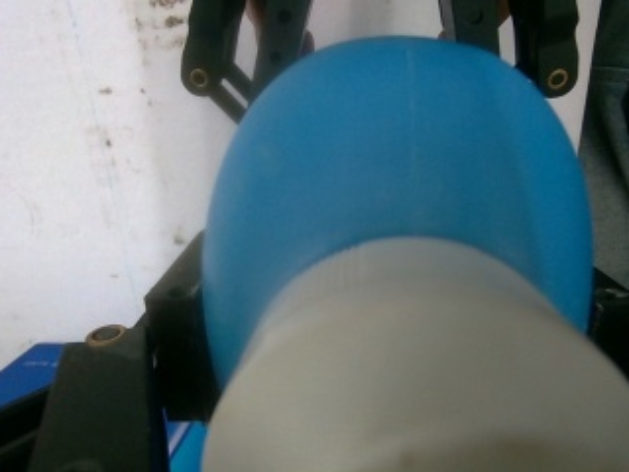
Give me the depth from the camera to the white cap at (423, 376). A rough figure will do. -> 2 in
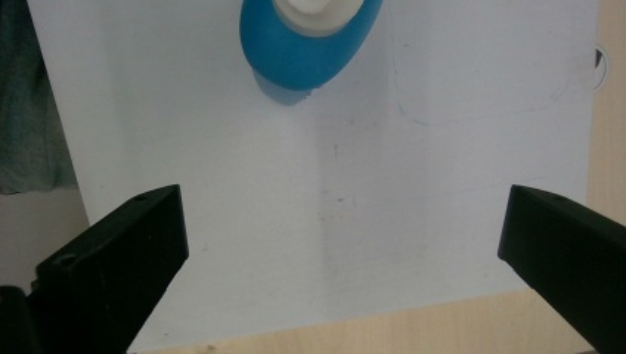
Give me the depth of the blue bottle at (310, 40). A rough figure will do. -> 5 in
